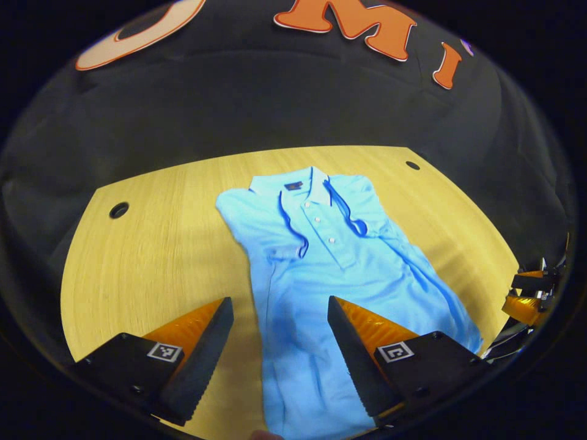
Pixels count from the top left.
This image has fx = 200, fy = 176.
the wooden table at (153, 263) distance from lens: 0.236m.
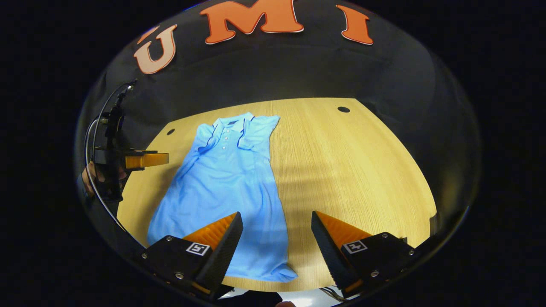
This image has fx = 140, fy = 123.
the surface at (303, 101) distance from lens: 0.564m.
